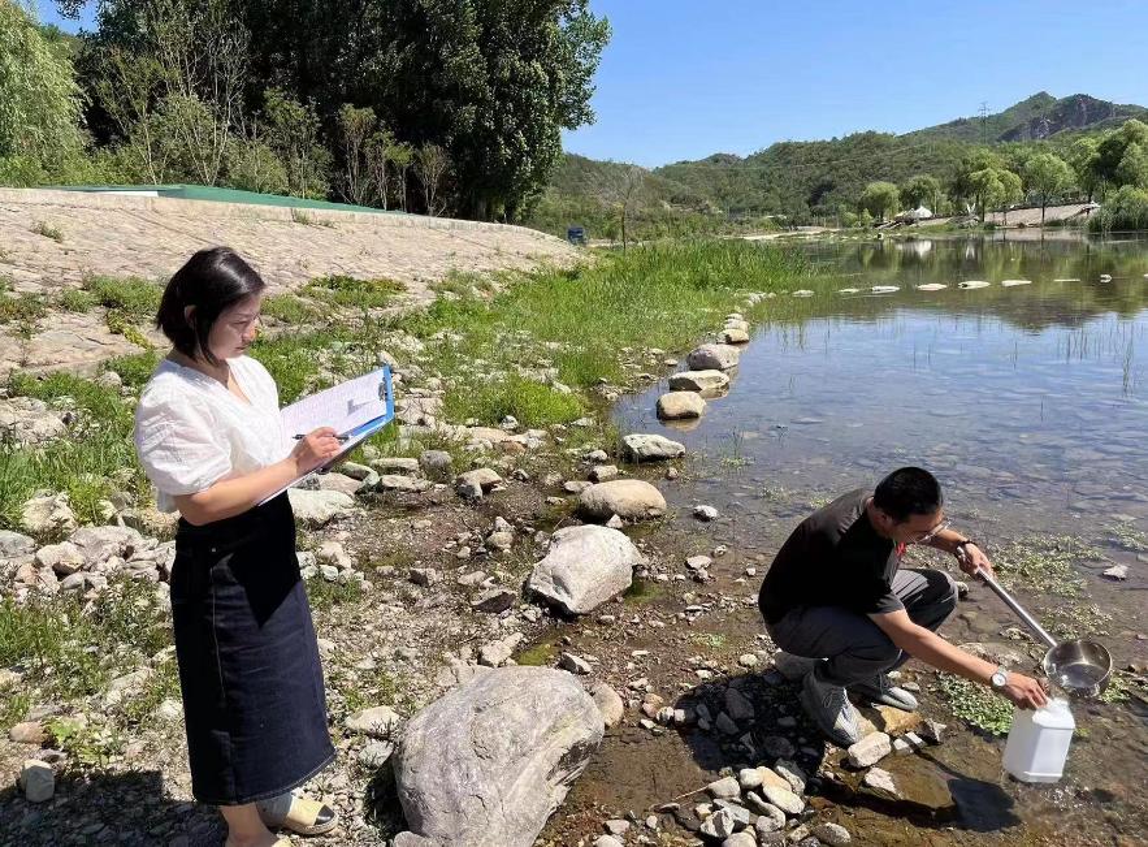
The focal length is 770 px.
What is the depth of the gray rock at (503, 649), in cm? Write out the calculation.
Opposite edges: (478, 656), (523, 639)
Actual span ≈ 23.4 cm
Apparent span = √((523 − 478)² + (656 − 639)²) = 48 px
Depth = focal length × actual span / apparent span = 770 × 23.4 / 48 = 375.4 cm
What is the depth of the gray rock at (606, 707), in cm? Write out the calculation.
Opposite edges: (597, 681), (616, 726)
Actual span ≈ 21.5 cm
Apparent span = √((616 − 597)² + (726 − 681)²) = 49 px
Depth = focal length × actual span / apparent span = 770 × 21.5 / 49 = 337.9 cm
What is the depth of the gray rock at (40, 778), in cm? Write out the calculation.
Opposite edges: (37, 759), (37, 803)
Actual span ≈ 14.9 cm
Apparent span = 803 − 759 = 44 px
Depth = focal length × actual span / apparent span = 770 × 14.9 / 44 = 260.8 cm
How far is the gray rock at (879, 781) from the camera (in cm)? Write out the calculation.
Opposite edges: (862, 779), (901, 795)
Actual span ≈ 16.4 cm
Apparent span = √((901 − 862)² + (795 − 779)²) = 42 px
Depth = focal length × actual span / apparent span = 770 × 16.4 / 42 = 300.7 cm
